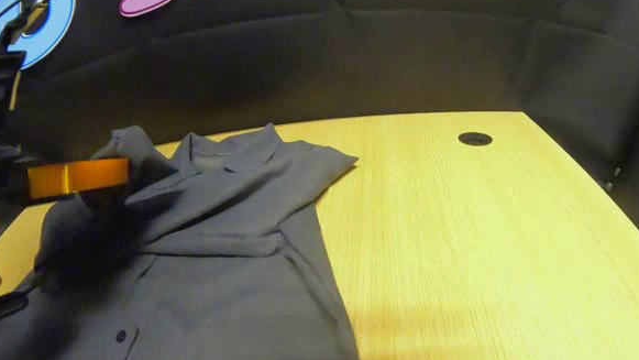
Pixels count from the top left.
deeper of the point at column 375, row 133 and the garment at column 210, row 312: The point at column 375, row 133.
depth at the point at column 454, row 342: 21.3 cm.
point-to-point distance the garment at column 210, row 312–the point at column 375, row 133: 40.5 cm.
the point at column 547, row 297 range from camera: 22.4 cm.
